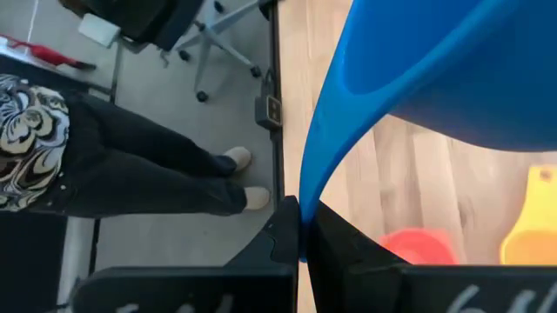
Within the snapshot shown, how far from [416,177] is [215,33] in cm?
151.3

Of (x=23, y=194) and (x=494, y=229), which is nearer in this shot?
(x=494, y=229)

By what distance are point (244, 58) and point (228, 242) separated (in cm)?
100.1

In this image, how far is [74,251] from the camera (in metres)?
1.907

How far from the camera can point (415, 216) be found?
14.77 inches

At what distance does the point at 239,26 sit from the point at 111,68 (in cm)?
119.4

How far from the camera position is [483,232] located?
339mm

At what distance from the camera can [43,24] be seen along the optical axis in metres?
2.951

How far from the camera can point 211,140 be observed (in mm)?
1641

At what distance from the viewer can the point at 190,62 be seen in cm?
184.9

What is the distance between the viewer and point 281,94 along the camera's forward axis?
0.508m

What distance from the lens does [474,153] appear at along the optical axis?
0.359 m

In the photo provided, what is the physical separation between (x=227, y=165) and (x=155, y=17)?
27.40 inches

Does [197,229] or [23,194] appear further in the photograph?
[197,229]

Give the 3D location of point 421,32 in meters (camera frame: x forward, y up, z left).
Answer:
(0.090, 0.041, -0.047)

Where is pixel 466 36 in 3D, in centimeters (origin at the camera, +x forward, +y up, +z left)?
(5.1, 2.2, -3.5)

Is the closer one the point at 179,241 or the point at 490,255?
the point at 490,255
